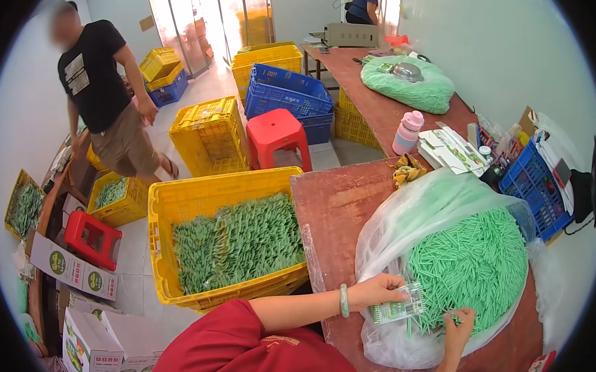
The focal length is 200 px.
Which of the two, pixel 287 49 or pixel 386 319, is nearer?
pixel 386 319

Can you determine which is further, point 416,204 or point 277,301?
point 416,204

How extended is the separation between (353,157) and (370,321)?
1.225 metres

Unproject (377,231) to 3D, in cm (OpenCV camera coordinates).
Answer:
(19.9, 11.5, 47.7)

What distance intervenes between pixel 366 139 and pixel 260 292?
1.345 metres

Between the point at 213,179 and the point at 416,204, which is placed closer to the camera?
the point at 416,204

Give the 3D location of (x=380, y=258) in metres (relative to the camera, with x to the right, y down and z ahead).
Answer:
(0.187, 0.165, 0.414)

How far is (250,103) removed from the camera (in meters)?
1.234

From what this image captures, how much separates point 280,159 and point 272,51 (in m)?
1.044

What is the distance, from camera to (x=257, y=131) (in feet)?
3.665

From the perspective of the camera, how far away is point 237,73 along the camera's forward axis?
1363mm

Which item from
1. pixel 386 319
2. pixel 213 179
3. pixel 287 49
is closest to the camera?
pixel 386 319

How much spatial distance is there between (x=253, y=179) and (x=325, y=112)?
0.849 meters

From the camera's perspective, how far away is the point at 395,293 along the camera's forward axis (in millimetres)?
317

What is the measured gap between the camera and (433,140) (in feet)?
2.067

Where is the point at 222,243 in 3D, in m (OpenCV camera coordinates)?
(-0.275, 0.212, 0.688)

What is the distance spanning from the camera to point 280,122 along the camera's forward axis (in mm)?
1114

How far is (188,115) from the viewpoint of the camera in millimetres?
1078

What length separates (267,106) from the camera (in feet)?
4.119

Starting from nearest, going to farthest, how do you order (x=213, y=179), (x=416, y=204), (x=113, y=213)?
(x=416, y=204) → (x=213, y=179) → (x=113, y=213)

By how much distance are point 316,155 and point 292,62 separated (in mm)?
799

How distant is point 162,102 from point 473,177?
10.459 feet

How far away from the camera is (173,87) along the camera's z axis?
2073mm
